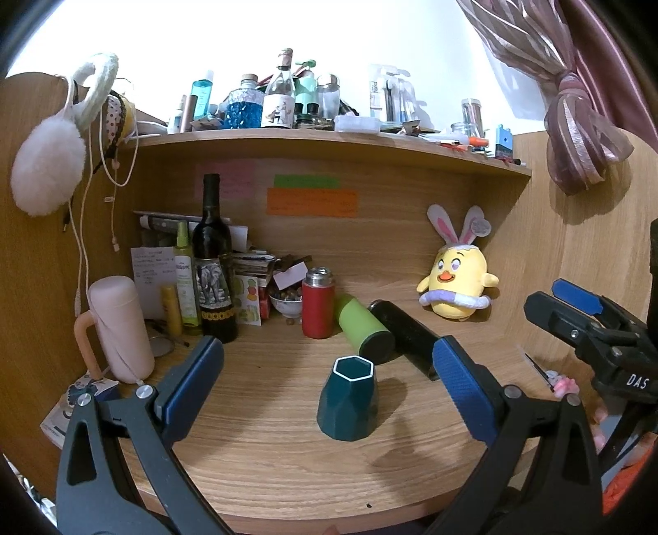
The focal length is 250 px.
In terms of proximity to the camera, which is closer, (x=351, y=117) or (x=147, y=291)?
(x=351, y=117)

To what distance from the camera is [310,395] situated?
31.8 cm

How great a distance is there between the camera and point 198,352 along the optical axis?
87 mm

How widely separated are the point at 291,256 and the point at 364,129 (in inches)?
12.63

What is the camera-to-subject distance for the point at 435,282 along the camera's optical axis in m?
0.552

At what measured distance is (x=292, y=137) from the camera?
317mm

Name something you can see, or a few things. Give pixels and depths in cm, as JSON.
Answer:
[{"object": "red flask", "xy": [317, 302], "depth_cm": 44.1}, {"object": "yellow plush chick", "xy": [454, 283], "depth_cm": 50.2}, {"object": "black bottle", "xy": [406, 336], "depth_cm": 38.9}, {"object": "green bottle", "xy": [364, 331], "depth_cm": 38.9}, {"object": "wine bottle", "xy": [213, 263], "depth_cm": 37.3}, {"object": "wooden desk", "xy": [267, 465], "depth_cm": 20.0}]

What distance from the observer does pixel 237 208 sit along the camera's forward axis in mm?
542

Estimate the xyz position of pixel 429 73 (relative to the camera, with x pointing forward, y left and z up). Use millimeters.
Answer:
(503, -278, 529)

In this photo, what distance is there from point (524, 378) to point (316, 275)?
0.430 m

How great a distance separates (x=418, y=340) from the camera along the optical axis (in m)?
0.369

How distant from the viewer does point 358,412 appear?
234mm

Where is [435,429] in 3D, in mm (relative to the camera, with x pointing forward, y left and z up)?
(251, -135, -206)

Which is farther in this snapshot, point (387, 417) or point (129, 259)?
point (129, 259)

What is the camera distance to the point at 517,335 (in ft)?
1.366

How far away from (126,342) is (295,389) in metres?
0.251

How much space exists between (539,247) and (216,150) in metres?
0.646

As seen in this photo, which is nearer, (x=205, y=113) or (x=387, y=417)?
(x=387, y=417)
